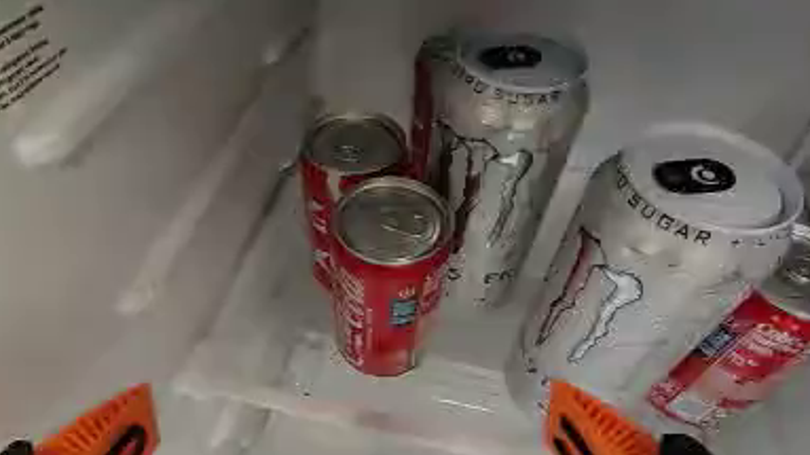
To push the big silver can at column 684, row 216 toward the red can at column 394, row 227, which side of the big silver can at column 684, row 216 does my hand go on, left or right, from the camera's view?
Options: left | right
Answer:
right
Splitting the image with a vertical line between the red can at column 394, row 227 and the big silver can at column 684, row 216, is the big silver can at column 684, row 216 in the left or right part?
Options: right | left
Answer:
right
